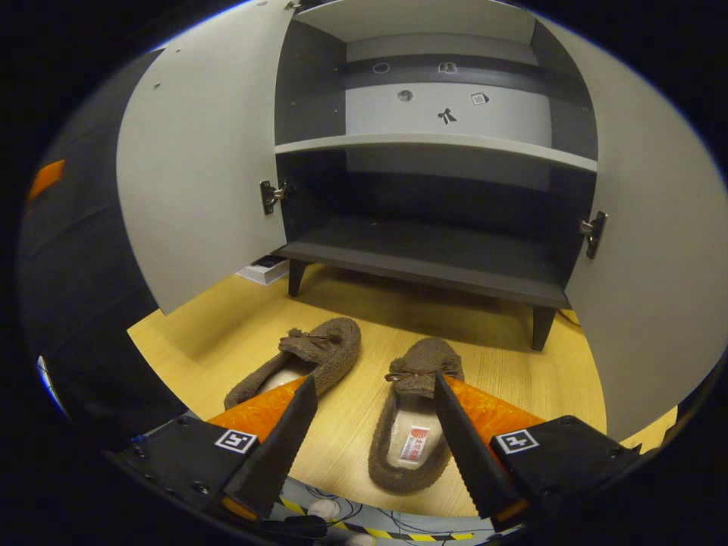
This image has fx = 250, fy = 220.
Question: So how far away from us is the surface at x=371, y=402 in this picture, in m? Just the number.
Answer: 0.251

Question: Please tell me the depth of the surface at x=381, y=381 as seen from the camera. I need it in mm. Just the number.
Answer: 280

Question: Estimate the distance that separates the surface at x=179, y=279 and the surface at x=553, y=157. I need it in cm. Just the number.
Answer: 47.0

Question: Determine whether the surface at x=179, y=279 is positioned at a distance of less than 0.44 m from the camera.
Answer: yes

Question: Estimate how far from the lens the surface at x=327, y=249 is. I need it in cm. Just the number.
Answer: 39.8

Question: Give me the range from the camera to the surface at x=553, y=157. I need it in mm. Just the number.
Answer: 173

